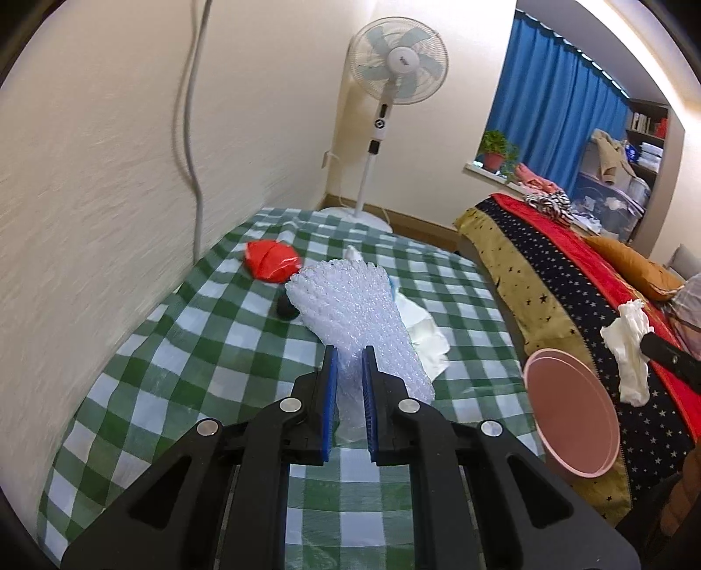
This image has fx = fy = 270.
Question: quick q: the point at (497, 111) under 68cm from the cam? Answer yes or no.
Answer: No.

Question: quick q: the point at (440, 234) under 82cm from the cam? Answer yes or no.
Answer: No.

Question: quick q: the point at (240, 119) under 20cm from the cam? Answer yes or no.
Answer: No.

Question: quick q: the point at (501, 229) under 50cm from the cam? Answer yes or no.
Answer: No.

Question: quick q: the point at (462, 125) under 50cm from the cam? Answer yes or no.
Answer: No.

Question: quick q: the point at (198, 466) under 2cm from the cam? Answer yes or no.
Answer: No.

